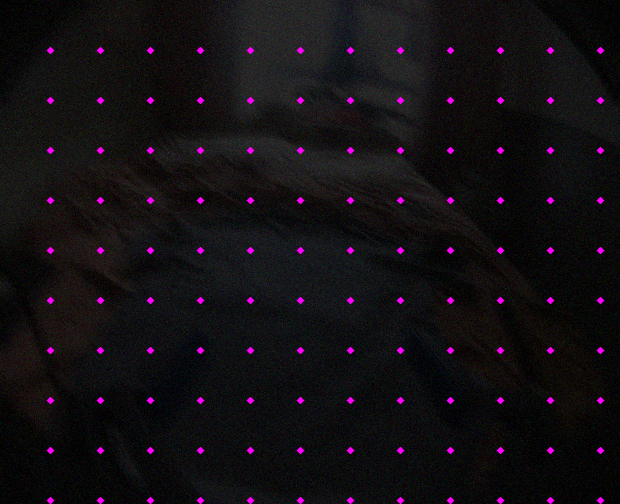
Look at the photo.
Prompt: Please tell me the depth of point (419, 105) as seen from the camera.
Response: Approximately 4.0 feet

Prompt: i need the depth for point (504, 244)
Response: Approximately 4.2 feet

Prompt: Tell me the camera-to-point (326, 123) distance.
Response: Approximately 4.7 feet

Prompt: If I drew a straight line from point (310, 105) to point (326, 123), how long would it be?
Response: Approximately 1.3 feet

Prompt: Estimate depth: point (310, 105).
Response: Approximately 5.4 feet

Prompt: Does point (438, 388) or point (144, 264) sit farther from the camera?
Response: Point (144, 264)

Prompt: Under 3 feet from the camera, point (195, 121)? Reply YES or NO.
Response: NO

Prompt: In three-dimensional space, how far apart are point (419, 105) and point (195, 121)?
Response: Approximately 4.8 feet

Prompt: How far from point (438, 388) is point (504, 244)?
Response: Approximately 5.9 feet

